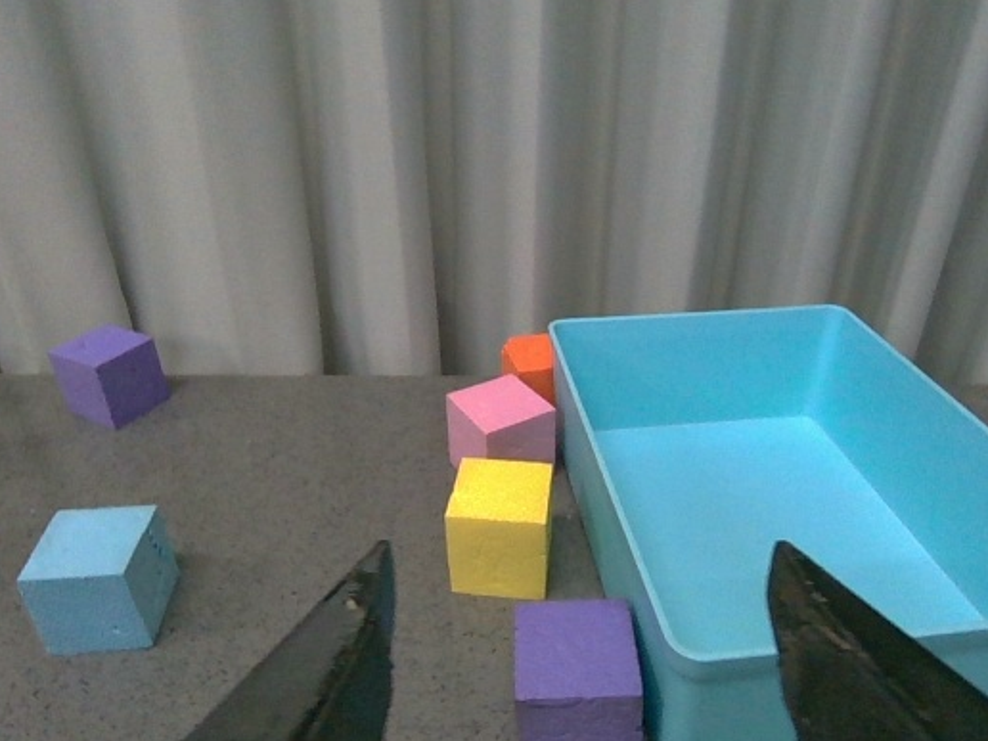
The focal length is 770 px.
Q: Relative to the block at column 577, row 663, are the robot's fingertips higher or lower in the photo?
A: higher
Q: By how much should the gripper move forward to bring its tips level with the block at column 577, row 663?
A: roughly 16.9 cm
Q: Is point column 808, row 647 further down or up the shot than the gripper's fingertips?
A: down
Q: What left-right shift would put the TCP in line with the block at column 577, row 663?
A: right: 2.5 cm
